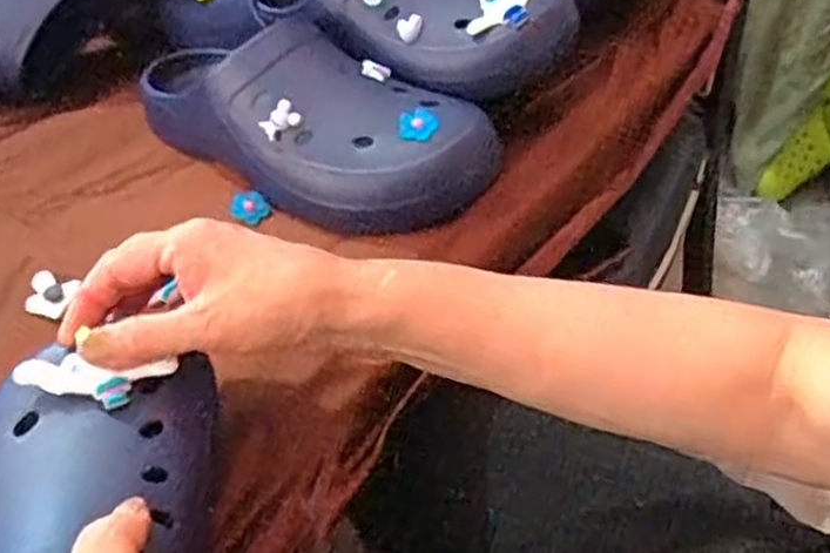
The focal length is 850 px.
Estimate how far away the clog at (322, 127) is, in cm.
60.5
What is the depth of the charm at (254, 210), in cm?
58.4
